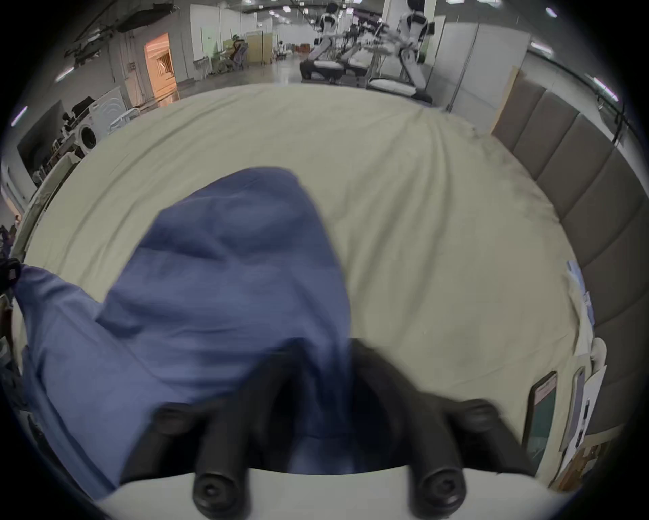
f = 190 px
How far away from the viewer does the surface at (288, 226) sit? (Unit: millimetres) No need to be exact.
Its depth is about 115 mm.
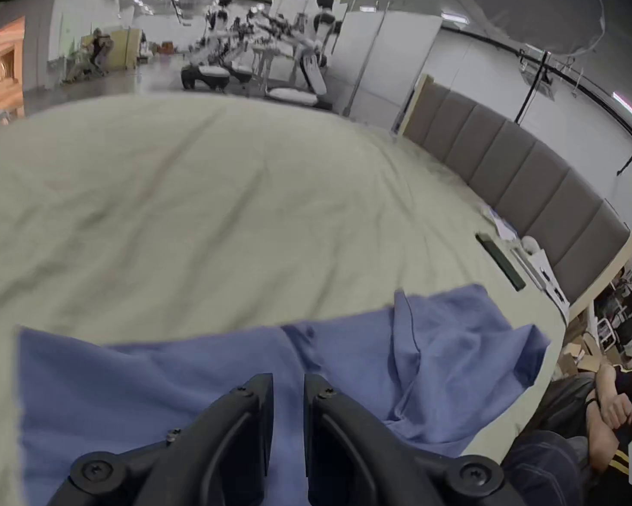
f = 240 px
How far away from the viewer does the surface at (187, 114) sit? (Unit: millimetres) No need to be exact.
Its depth is about 505 mm.
